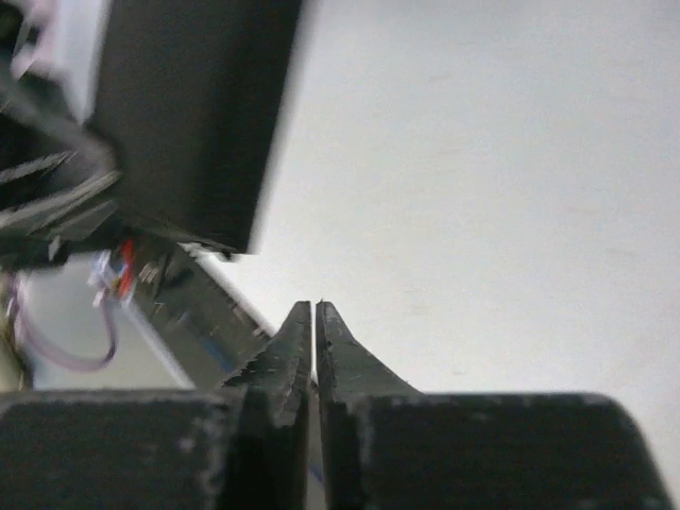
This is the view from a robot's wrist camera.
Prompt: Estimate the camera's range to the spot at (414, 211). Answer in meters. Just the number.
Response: 0.271

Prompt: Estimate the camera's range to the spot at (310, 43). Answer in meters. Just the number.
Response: 0.304

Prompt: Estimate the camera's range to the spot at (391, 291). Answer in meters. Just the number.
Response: 0.288

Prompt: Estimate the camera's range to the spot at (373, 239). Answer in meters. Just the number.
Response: 0.292

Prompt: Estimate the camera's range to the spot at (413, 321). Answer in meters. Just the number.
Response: 0.281

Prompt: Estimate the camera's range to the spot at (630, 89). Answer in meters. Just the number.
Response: 0.199

